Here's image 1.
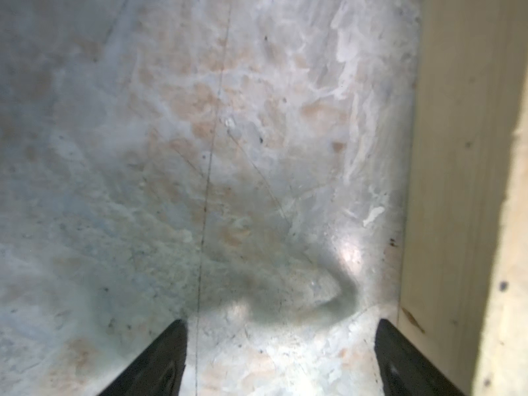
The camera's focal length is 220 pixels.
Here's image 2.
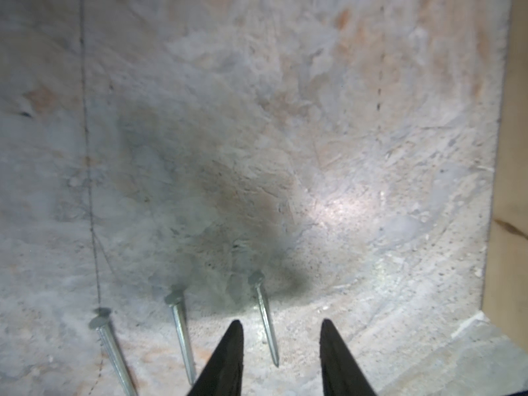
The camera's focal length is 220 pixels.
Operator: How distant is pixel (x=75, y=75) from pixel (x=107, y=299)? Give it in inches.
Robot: 3.2
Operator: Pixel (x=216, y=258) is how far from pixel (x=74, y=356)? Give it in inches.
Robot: 3.3
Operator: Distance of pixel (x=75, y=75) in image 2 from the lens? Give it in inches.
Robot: 2.8
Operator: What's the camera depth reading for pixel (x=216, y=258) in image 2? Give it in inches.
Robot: 3.7
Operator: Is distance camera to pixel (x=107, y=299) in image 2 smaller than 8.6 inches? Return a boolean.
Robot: true
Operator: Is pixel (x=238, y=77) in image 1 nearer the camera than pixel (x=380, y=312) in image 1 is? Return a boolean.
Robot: true
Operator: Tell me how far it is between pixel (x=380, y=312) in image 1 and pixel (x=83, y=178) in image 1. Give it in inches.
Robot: 5.3
